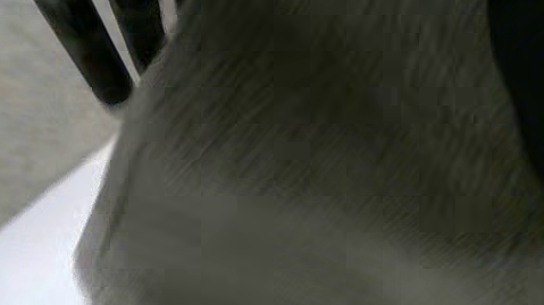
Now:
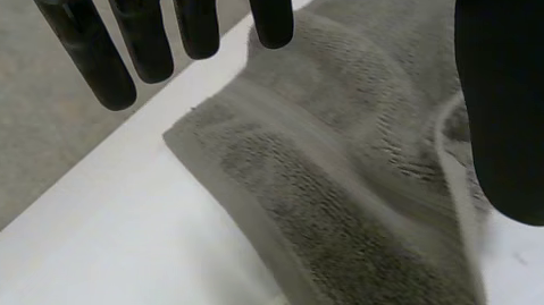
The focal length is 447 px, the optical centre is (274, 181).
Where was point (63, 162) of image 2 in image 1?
out of view
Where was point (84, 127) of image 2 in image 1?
out of view
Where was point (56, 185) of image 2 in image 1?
out of view
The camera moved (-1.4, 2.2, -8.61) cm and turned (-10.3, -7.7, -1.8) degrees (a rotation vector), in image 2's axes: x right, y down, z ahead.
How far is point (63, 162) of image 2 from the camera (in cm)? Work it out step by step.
Same point in image 1: out of view, so can't triangulate
Depth by eye ≈ 59.6 cm
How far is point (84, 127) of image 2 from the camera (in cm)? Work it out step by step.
Same point in image 1: out of view, so can't triangulate
Depth by eye ≈ 59.2 cm
